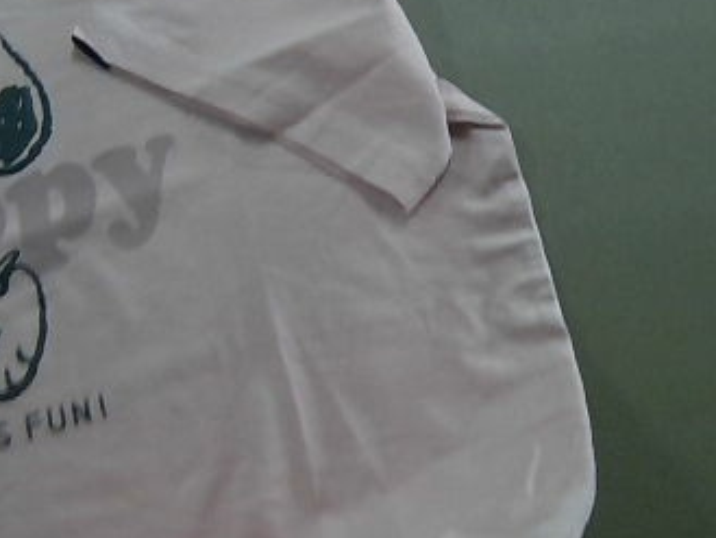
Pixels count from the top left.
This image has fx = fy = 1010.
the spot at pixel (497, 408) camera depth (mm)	398
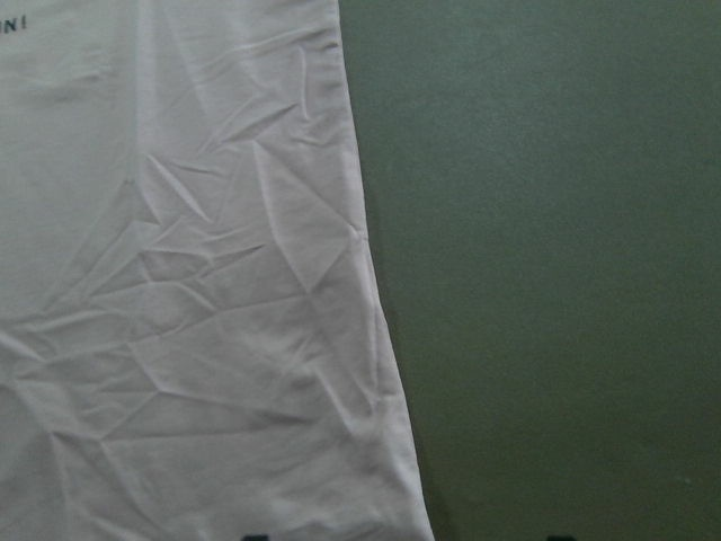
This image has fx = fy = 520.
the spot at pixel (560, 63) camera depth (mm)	244
